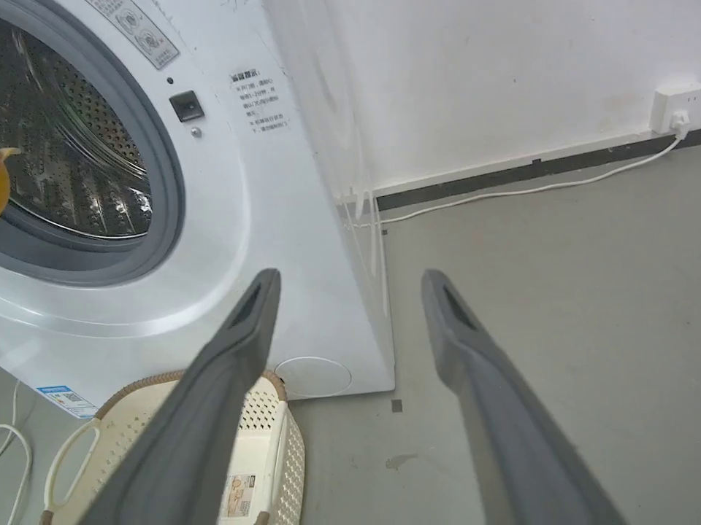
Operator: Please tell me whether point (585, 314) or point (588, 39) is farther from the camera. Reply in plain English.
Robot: Looks like point (588, 39).
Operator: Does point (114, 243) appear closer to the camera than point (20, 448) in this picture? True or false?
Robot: true
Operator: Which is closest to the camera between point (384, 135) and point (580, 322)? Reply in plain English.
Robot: That would be point (580, 322).
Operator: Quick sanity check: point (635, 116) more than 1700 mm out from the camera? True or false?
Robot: false
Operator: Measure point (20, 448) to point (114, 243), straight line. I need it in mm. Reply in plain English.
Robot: I get 553 mm.
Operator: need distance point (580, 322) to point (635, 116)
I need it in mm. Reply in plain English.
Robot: roughly 530 mm
